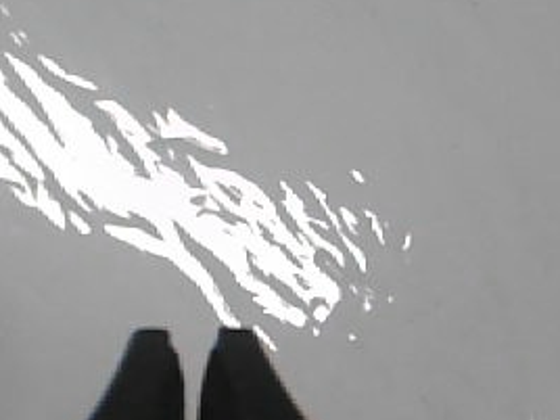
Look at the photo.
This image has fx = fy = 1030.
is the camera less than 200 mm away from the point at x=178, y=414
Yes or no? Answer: yes
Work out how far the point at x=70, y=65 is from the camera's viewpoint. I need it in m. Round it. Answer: 0.22 m
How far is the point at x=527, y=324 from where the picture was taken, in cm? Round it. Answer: 27 cm
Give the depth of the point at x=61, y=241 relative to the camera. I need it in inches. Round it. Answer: 8 in
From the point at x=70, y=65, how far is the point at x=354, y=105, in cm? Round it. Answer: 8 cm
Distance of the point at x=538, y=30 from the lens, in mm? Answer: 297 mm
